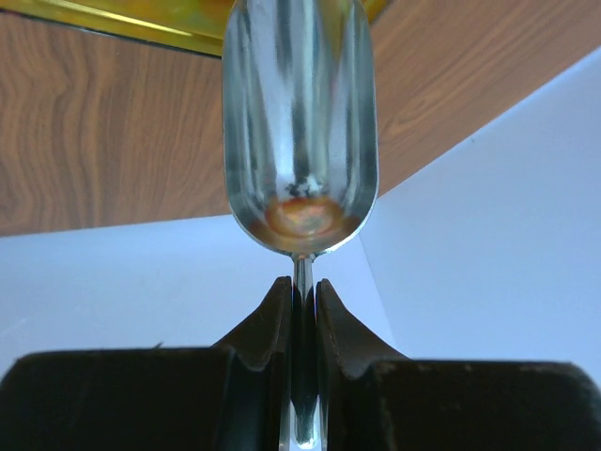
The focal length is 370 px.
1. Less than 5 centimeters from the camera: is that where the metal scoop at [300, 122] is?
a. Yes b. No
b.
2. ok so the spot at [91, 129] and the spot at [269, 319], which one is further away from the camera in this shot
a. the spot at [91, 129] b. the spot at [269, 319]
a.
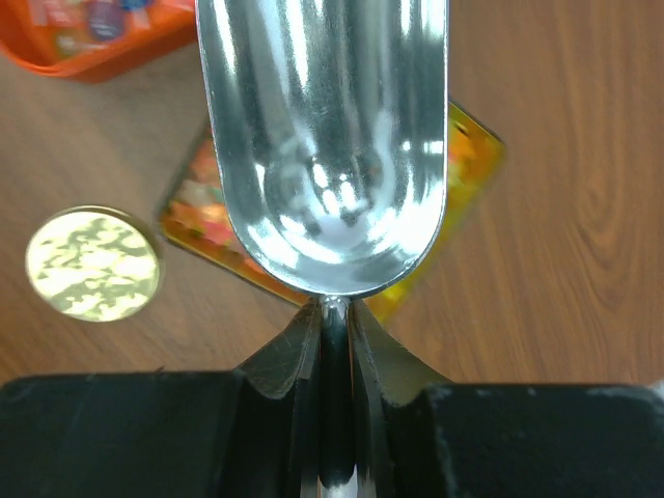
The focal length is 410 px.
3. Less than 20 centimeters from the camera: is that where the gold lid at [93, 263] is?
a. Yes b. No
b.
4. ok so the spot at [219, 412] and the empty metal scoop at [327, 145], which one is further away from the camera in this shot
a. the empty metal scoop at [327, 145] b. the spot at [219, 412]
a.
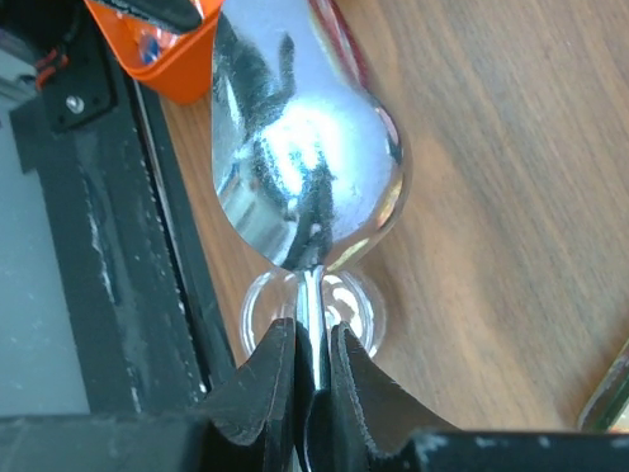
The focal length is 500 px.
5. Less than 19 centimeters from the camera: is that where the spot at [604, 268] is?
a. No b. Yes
a.
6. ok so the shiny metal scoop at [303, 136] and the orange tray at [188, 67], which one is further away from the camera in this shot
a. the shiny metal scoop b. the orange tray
b.
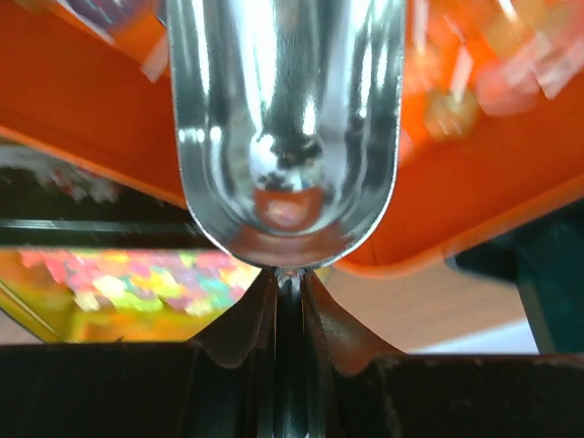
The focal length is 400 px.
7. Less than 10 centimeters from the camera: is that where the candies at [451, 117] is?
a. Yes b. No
b.
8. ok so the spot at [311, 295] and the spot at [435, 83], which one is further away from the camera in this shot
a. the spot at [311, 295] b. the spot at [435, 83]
b.
